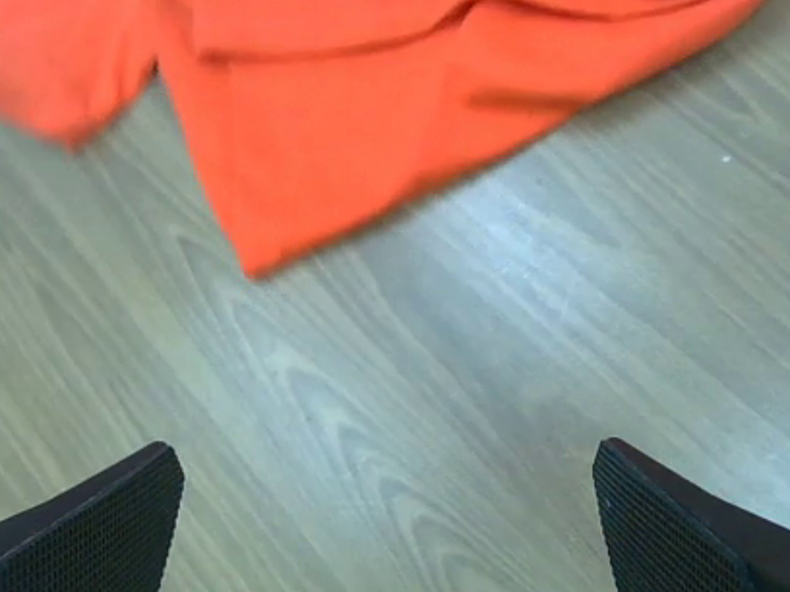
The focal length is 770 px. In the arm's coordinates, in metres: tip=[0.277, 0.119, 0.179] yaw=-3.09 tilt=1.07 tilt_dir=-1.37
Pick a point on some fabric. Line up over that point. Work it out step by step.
Fabric: pixel (353, 47)
Spot straight below the gripper: (513, 479)
Gap right in the picture ≈ -0.066 m
Gap up in the picture ≈ 0.200 m
Picture right, in the arm's axes = (cos(yaw), sin(yaw)) = (cos(-3.09), sin(-3.09)) = (-0.999, -0.052)
Picture up, in the arm's axes = (-sin(yaw), cos(yaw)) = (0.052, -0.999)
Move = gap right · picture right + gap up · picture up = -0.066 · (-0.999, -0.052) + 0.200 · (0.052, -0.999) = (0.076, -0.196) m
Goal = tip + move = (0.277, 0.119) + (0.076, -0.196) = (0.353, -0.077) m
Length of the move = √(0.076² + (-0.196)²) = 0.210 m
Lined up before moving (within 0.02 m)? 0.210 ≥ 0.02, so no
